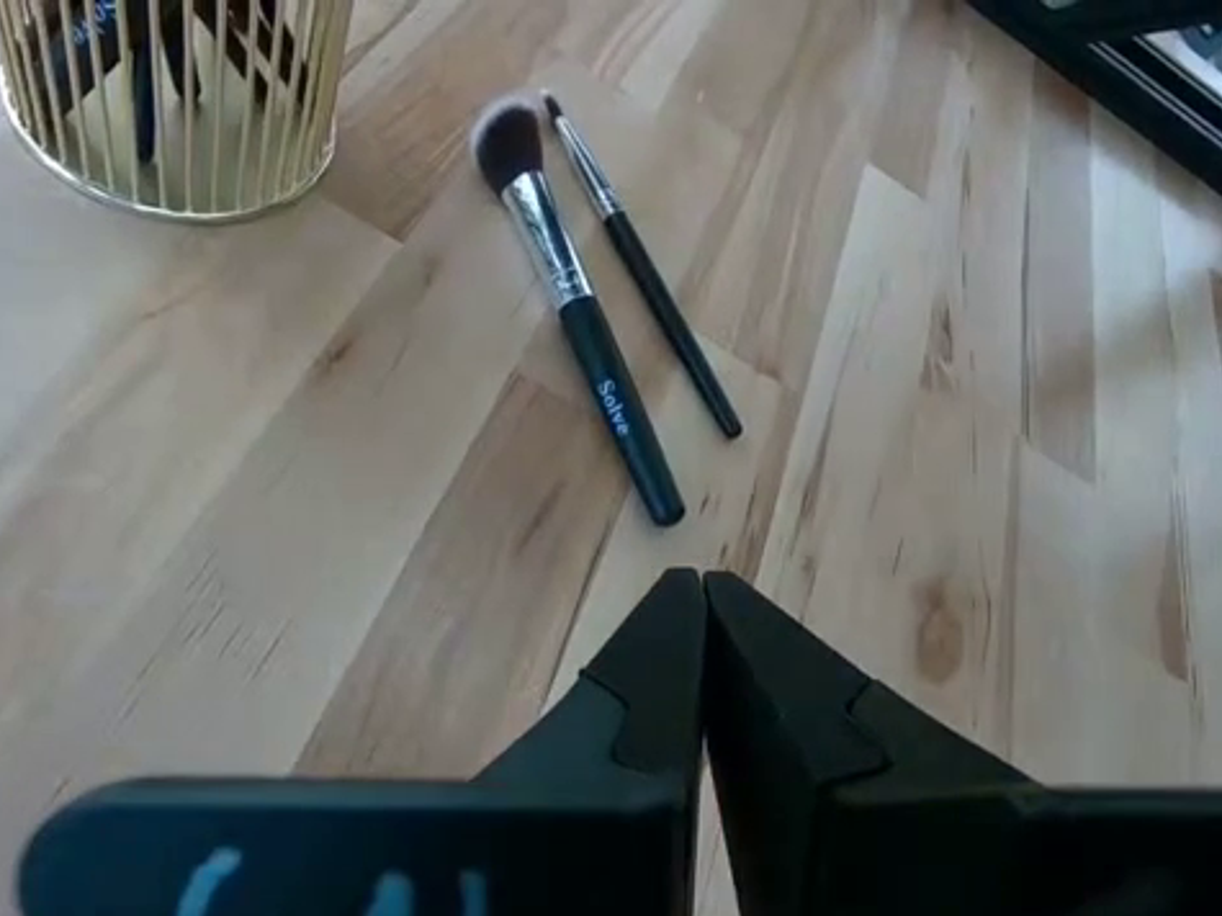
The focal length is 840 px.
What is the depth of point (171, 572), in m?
0.174
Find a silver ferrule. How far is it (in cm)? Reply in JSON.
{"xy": [531, 204], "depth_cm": 25.2}
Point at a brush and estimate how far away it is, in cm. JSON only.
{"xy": [508, 145], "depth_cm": 25.5}
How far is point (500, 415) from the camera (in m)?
0.225
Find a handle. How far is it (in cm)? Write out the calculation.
Location: (587, 330)
Endpoints: (574, 300), (672, 524)
Span in the image = sqrt((672 - 574)^2 + (524 - 300)^2) = 244 px
Real span: about 7.1 cm
Distance from the camera = focal length * real span / span in the image = 840 * 7.1 / 244 = 24.4 cm
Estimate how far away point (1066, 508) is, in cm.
31.2
